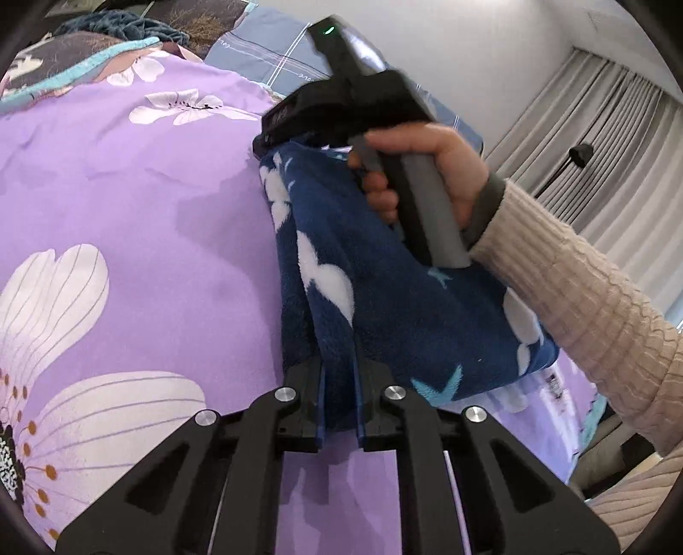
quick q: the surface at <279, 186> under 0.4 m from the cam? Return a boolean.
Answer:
true
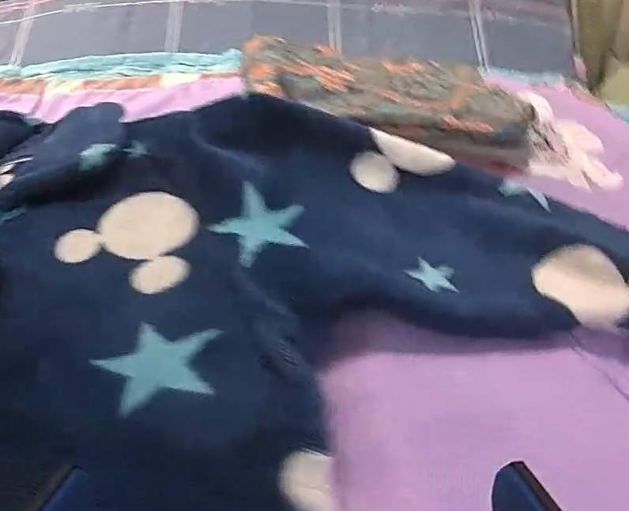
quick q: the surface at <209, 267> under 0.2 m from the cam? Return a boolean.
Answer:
false
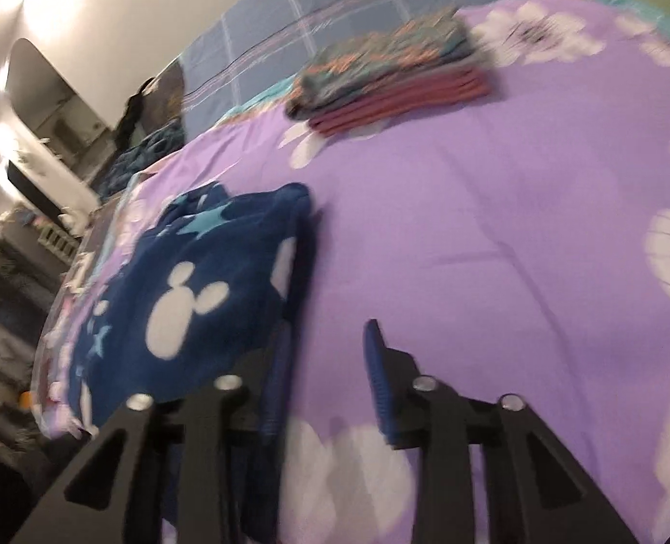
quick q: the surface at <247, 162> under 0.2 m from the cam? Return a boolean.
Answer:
false
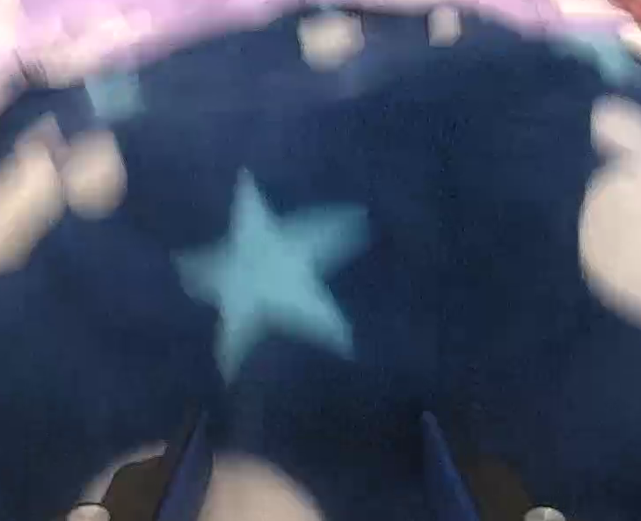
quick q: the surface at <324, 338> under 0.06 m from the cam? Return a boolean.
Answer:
false
